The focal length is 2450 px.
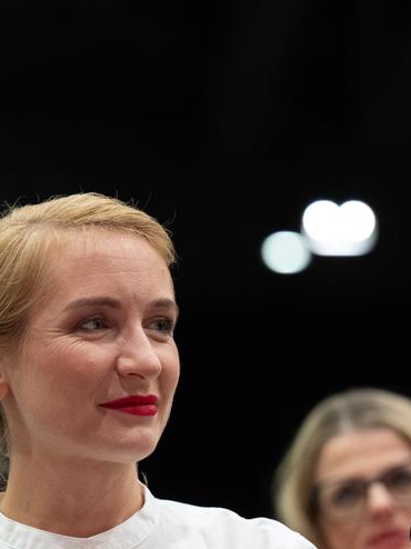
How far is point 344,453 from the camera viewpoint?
5.01m

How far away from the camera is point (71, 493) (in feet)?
9.85

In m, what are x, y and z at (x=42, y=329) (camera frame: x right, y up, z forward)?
(-0.20, -0.07, 3.00)

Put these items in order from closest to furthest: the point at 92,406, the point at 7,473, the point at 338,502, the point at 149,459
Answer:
the point at 92,406 < the point at 7,473 < the point at 338,502 < the point at 149,459

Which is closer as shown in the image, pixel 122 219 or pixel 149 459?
pixel 122 219

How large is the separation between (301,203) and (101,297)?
7.61 meters

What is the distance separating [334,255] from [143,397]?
8088 mm

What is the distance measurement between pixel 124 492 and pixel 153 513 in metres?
0.06

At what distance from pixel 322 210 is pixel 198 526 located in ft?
24.8

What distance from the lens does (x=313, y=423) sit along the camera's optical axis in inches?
205

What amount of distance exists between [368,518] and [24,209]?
1.70 metres

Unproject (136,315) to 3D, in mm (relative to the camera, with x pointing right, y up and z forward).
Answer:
(-85, -50, 2991)

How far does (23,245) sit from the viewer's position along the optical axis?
3.14 metres

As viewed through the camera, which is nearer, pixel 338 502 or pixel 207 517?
pixel 207 517

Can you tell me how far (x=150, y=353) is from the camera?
2.92 meters

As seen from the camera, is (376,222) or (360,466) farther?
(376,222)

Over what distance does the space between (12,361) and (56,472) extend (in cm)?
17

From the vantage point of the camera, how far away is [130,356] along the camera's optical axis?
2.91 meters

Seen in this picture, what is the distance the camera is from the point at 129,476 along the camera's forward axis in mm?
3083

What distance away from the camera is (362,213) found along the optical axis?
1061cm

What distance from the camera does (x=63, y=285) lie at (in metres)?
3.03

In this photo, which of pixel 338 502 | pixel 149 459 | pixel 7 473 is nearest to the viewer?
pixel 7 473

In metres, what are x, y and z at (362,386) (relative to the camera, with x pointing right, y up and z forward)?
(0.71, -0.51, 11.11)
